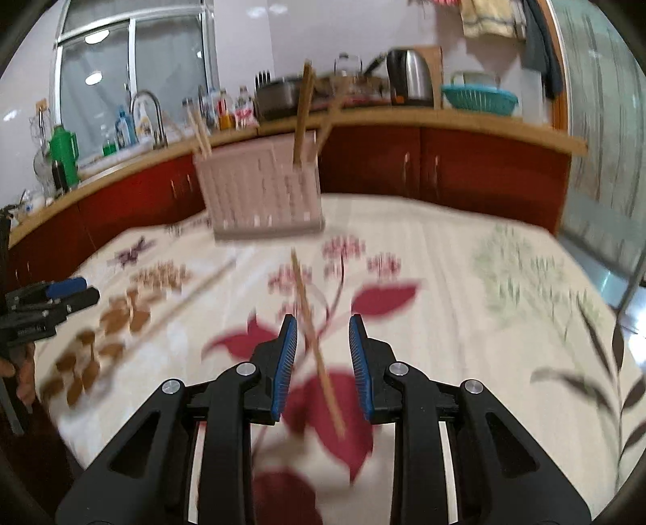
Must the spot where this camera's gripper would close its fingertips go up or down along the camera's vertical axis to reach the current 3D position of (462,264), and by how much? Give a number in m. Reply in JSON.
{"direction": "up", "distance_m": 0.031}

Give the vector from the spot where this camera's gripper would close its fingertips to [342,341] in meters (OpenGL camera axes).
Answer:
(0.015, -0.032, -0.074)

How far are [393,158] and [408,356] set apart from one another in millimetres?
564

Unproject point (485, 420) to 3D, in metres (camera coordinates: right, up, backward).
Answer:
(0.046, -0.046, -0.049)

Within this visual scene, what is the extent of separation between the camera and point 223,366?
186mm

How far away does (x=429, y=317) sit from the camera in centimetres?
21.2

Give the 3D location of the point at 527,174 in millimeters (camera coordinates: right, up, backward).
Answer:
(448, 189, -387)

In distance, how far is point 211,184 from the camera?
0.337 metres

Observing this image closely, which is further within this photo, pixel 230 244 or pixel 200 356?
pixel 230 244

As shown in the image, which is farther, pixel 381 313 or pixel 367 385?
pixel 381 313

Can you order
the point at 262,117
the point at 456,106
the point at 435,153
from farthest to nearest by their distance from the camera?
the point at 262,117, the point at 456,106, the point at 435,153

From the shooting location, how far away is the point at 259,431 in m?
0.137

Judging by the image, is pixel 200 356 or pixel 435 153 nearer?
pixel 200 356

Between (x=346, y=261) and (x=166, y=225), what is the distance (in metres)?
0.791

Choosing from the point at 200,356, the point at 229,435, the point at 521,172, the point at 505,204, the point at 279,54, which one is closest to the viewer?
the point at 229,435

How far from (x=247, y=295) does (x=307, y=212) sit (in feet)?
0.494

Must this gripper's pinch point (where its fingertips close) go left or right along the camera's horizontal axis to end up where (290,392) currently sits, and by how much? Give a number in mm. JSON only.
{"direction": "left", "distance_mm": 25}

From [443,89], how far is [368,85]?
0.301 metres

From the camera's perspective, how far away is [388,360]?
85 mm

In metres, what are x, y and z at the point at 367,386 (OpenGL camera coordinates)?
(0.014, -0.041, -0.073)

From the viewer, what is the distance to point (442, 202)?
0.576m

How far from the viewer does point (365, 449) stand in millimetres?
121

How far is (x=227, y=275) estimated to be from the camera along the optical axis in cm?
30.8

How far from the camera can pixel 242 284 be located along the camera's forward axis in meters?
0.285

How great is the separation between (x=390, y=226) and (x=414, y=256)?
0.091 m

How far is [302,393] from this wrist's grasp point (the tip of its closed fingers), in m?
0.072

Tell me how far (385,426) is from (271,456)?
7.7cm
